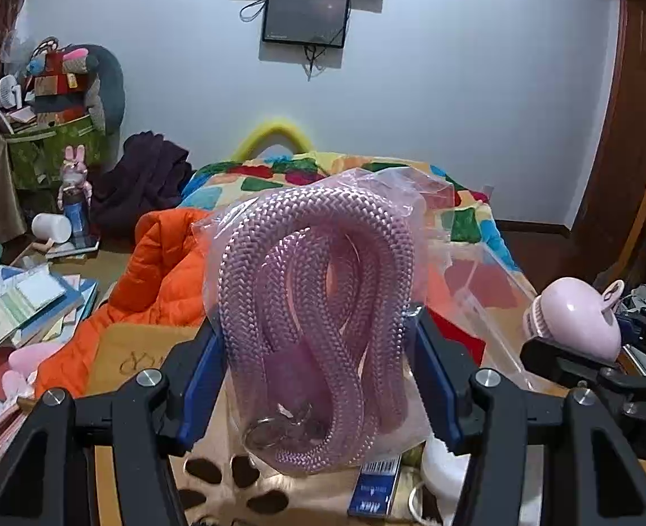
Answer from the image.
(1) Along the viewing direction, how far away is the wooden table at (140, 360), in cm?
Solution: 25.8
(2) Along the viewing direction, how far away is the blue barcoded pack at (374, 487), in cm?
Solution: 19.3
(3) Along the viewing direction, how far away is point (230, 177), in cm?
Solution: 91.2
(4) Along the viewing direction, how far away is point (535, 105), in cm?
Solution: 169.4
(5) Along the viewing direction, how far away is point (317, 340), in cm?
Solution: 10.5
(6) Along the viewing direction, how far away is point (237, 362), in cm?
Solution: 10.4
